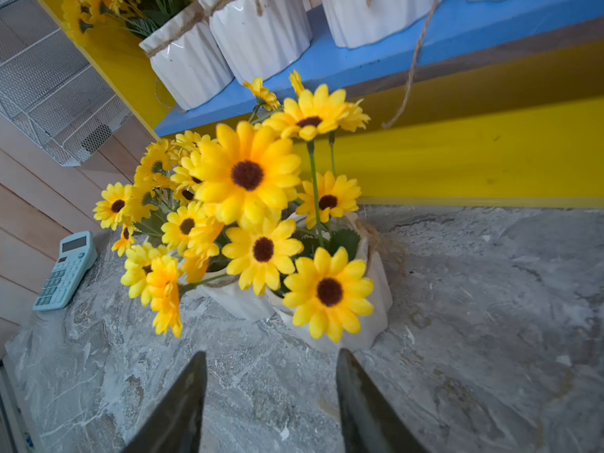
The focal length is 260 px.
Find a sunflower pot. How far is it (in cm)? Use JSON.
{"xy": [258, 24], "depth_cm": 23.8}
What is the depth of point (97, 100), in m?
0.59
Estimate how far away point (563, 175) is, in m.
0.21
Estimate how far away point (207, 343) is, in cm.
28.6
